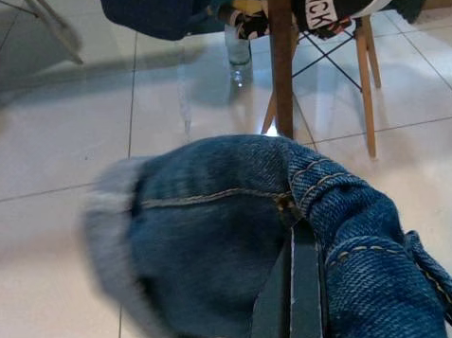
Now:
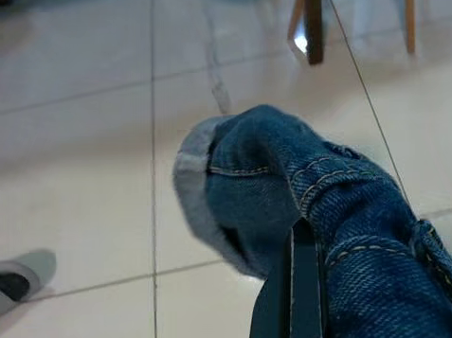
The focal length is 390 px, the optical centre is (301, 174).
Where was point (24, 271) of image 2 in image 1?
out of view
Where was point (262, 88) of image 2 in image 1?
hidden
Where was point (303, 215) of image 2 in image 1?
on the gripper
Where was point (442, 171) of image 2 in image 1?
hidden
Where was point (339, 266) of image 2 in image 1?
on the gripper
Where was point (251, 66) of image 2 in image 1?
hidden
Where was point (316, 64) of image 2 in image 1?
hidden
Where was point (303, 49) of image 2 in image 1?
hidden
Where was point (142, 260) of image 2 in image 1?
out of view
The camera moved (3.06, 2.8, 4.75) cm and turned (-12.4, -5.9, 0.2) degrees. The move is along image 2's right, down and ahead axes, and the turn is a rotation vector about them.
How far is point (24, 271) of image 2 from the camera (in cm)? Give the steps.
Same point in image 1: out of view, so can't triangulate
Depth ≈ 82.1 cm
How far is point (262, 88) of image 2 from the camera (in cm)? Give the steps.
Same point in image 1: hidden, so can't triangulate
Depth ≈ 102.1 cm
